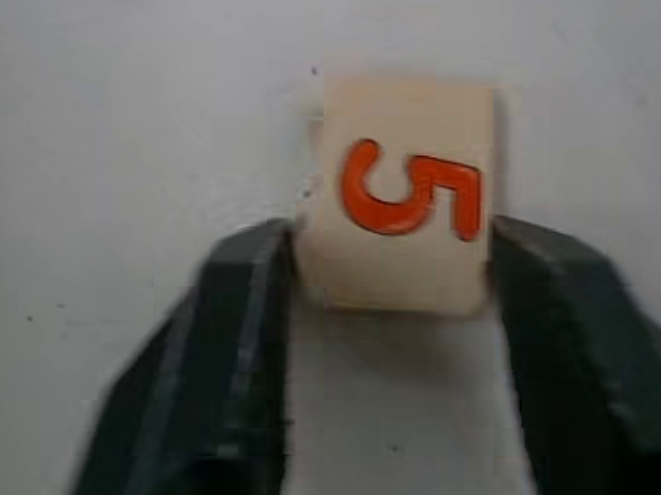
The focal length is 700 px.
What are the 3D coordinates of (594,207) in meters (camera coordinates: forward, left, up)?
(0.104, -0.040, 0.006)

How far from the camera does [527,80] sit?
4.27 inches

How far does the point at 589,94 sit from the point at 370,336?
0.052 meters

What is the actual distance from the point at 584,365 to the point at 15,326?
0.076 metres

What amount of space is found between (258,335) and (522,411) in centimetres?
3.6

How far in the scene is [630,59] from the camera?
110mm

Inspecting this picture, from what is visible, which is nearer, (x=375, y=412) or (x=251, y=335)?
(x=251, y=335)

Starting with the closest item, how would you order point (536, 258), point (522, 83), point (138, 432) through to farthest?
point (138, 432), point (536, 258), point (522, 83)

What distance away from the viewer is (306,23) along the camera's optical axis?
11.1 centimetres

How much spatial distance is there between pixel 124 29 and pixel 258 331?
0.213ft

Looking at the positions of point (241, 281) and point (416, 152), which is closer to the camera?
point (241, 281)

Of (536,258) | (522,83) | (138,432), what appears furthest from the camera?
(522,83)

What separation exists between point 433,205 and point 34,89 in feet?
0.215

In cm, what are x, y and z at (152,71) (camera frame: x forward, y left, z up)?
(10.9, 2.9, 2.8)

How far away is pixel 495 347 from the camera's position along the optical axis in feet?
0.325

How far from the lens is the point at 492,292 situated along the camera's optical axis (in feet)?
0.329

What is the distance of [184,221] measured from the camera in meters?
0.102

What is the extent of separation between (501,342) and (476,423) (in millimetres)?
12

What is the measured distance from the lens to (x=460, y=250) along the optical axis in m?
0.098

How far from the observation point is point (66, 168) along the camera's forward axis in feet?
0.342

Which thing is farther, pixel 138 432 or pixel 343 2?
pixel 343 2

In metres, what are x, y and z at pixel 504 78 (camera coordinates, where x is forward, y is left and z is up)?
(0.109, -0.028, 0.027)

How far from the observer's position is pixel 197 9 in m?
0.112
